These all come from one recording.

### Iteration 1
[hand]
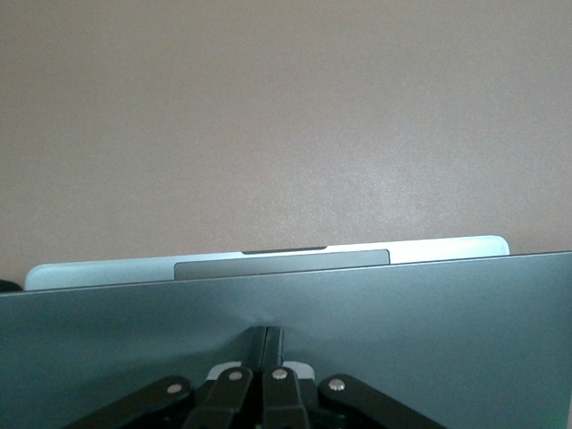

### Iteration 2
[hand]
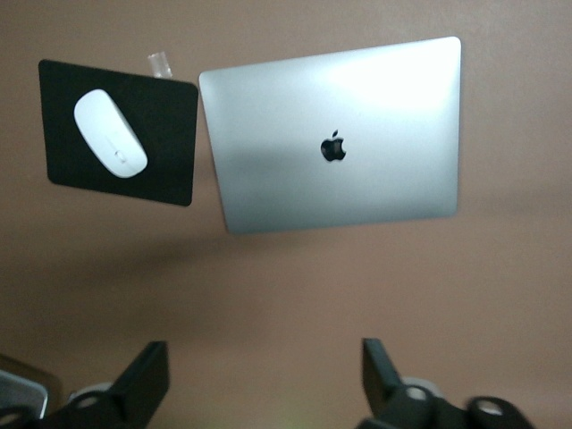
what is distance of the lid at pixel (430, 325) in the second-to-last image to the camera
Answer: Approximately 17.2 centimetres.
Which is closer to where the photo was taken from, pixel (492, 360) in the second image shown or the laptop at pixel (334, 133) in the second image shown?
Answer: The laptop at pixel (334, 133) in the second image shown, I think.
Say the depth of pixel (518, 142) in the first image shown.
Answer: It's roughly 24.7 centimetres from the lens.
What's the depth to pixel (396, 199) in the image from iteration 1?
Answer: Looks like 23.5 centimetres.
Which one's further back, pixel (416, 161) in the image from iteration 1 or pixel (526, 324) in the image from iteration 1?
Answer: Probably pixel (416, 161) in the image from iteration 1.
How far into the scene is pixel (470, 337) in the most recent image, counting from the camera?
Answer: About 50.9 centimetres.
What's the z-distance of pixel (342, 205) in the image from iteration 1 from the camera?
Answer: It's about 23.1 centimetres away.
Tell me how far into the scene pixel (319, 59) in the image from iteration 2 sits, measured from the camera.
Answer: Roughly 40.1 centimetres.
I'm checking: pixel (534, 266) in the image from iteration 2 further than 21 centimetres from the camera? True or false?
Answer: True
